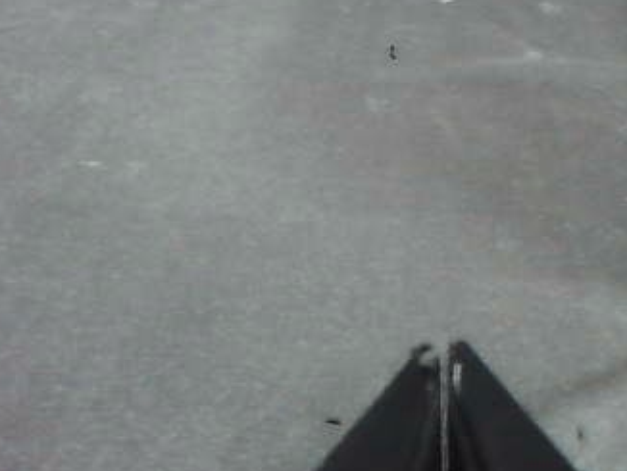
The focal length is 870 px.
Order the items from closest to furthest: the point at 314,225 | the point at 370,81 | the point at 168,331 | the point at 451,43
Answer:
the point at 168,331
the point at 314,225
the point at 370,81
the point at 451,43

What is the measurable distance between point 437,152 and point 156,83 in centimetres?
13.8

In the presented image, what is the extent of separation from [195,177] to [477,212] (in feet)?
0.38

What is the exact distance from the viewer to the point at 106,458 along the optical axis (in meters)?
0.26

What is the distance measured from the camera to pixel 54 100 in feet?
1.33

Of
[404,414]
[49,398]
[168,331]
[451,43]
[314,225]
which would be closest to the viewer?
[404,414]

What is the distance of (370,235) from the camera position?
33.3 centimetres

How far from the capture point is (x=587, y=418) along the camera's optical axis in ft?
0.86

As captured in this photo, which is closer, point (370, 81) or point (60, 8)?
point (370, 81)

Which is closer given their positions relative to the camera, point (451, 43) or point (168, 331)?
point (168, 331)

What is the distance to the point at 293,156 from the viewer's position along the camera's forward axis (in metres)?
0.37

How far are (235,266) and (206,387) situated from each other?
5.6 centimetres

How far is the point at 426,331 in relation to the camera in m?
0.29

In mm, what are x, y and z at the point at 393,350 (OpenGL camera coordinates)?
(26, -37, -286)

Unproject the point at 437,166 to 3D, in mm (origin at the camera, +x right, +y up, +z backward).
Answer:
(53, 29, -371)

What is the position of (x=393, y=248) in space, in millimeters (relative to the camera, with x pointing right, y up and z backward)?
(30, -5, -327)

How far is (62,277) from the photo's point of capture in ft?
1.03

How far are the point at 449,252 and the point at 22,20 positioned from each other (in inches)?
10.69

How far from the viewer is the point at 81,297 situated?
0.31m

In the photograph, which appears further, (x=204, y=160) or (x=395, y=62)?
(x=395, y=62)

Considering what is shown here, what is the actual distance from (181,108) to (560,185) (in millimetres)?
173

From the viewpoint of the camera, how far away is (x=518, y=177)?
0.36 m

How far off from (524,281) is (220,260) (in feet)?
0.36
